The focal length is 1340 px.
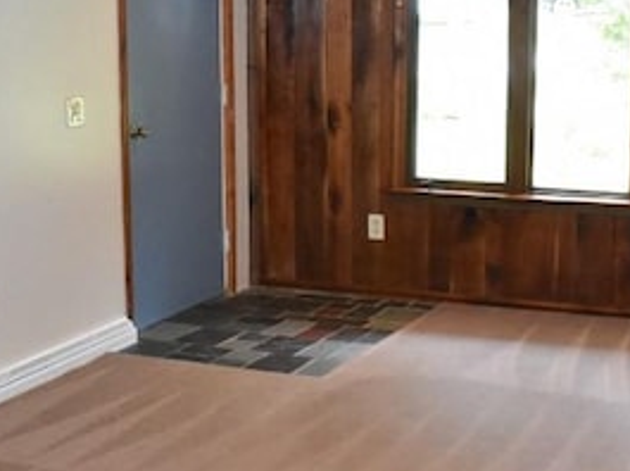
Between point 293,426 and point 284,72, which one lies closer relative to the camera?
point 293,426

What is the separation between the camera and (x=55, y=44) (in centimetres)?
482

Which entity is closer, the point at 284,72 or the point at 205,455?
the point at 205,455

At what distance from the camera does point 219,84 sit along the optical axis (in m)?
5.98

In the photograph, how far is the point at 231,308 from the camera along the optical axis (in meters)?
5.97

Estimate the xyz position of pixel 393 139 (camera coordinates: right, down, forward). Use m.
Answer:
(0.35, -0.43, 6.03)

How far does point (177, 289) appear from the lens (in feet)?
19.0

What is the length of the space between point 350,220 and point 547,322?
1049 mm

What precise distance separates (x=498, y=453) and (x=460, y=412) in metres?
0.40

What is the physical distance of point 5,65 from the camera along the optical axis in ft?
15.0

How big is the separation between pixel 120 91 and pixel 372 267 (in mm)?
1589

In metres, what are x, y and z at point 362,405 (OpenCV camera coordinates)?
(0.16, 0.58, 4.56)

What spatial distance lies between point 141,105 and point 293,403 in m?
1.50

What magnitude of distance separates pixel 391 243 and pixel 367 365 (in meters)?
1.18

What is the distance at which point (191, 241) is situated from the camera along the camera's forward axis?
5.88 meters

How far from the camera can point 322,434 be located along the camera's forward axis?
4.27m

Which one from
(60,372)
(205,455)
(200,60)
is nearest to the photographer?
(205,455)

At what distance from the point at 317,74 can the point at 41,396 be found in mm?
2170

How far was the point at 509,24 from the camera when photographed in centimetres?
574

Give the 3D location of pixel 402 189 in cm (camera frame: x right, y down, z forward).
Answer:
(40, -21, 606)

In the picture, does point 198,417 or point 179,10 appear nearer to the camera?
point 198,417

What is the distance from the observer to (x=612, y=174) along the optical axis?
573 cm

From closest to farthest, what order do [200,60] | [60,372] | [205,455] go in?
[205,455], [60,372], [200,60]
